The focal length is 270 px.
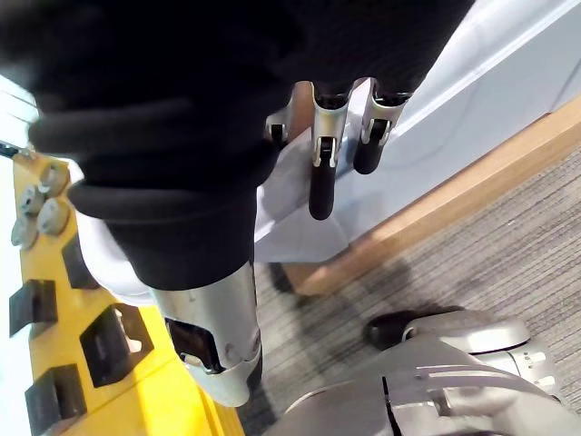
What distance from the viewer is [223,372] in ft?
0.269

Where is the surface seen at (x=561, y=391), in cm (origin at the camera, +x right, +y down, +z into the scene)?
(46.2, 27.5, 44.2)

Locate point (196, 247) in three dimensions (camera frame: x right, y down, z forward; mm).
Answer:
(-19, 4, 61)

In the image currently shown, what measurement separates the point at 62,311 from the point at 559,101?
1.001 m

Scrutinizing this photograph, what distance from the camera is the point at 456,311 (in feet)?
1.720

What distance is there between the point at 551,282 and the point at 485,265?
0.102m

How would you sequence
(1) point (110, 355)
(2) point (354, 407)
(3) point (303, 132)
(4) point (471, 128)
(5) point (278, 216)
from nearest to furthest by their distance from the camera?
1. (2) point (354, 407)
2. (3) point (303, 132)
3. (5) point (278, 216)
4. (4) point (471, 128)
5. (1) point (110, 355)

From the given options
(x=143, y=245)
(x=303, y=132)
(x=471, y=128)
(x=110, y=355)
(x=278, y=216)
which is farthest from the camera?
(x=110, y=355)

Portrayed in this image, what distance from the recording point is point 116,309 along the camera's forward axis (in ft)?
1.770

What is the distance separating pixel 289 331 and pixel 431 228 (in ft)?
1.273

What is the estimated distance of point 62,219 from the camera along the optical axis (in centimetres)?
72.4

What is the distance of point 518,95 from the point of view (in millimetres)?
238

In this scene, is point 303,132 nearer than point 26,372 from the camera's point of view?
Yes

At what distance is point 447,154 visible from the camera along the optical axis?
28.6 centimetres

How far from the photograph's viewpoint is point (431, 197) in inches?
16.34

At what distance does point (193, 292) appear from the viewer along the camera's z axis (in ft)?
0.220

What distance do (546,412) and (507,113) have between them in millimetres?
285

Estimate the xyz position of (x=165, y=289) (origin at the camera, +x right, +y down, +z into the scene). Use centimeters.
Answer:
(-2.9, 1.5, 6.7)

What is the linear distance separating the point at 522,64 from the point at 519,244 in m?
0.459

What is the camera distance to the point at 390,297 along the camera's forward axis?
1.910 ft

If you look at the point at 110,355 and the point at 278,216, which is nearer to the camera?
the point at 278,216

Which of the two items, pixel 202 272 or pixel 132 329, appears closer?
pixel 202 272

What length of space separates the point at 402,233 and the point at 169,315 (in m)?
0.441
